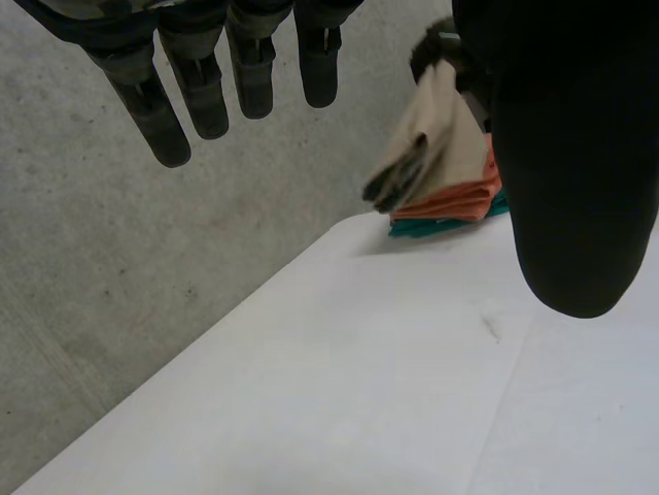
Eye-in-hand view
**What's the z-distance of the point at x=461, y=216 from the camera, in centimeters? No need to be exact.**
Maybe 61 centimeters.

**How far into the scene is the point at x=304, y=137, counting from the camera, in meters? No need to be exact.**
It's roughly 0.95 meters from the lens.

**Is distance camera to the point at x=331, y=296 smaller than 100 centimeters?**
Yep

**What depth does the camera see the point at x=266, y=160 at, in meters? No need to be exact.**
I'd say 0.86 meters.

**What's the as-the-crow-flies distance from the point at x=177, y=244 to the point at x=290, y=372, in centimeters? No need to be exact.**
Close to 35 centimeters.

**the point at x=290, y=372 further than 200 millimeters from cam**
Yep

